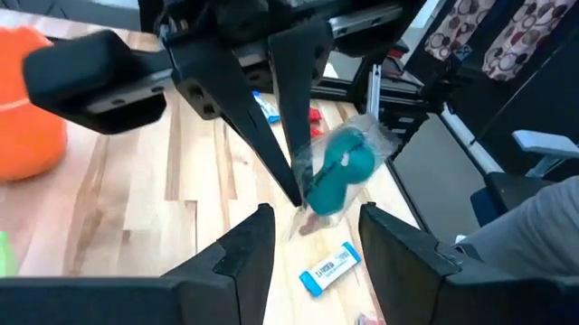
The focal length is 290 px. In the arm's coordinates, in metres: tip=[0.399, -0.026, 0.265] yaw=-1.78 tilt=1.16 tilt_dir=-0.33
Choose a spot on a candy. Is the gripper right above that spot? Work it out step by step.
Candy: at (339, 176)
Where the gripper would land: below the picture
Gap right in the picture ≈ 0.010 m
Gap up in the picture ≈ 0.021 m
Picture right, in the arm's axes = (cos(yaw), sin(yaw)) = (cos(-1.78), sin(-1.78)) = (-0.208, -0.978)
Picture up, in the arm's axes = (-sin(yaw), cos(yaw)) = (0.978, -0.208)
Move = gap right × picture right + gap up × picture up = 0.010 × (-0.208, -0.978) + 0.021 × (0.978, -0.208) = (0.018, -0.014) m
Target = tip + move = (0.399, -0.026) + (0.018, -0.014) = (0.417, -0.040) m
Length of the move = √(0.018² + (-0.014)²) = 0.023 m
Lined up (within 0.02 m)? 0.023 ≥ 0.02, so no
